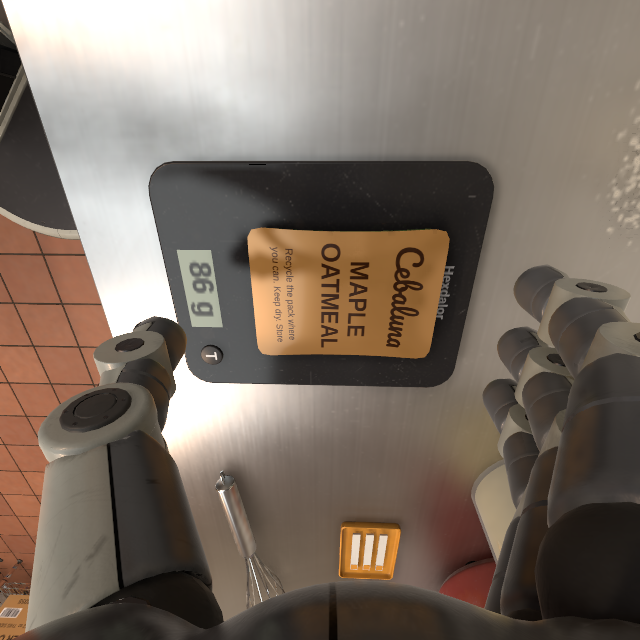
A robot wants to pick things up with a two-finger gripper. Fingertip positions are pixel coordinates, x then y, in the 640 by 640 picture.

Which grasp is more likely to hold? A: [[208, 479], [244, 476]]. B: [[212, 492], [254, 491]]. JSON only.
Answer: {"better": "B", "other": "off_balance"}

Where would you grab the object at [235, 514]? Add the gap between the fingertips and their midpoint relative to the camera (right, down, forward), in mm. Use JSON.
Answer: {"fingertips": [[210, 505], [263, 493]], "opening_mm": 67, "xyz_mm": [-93, 201, 359]}

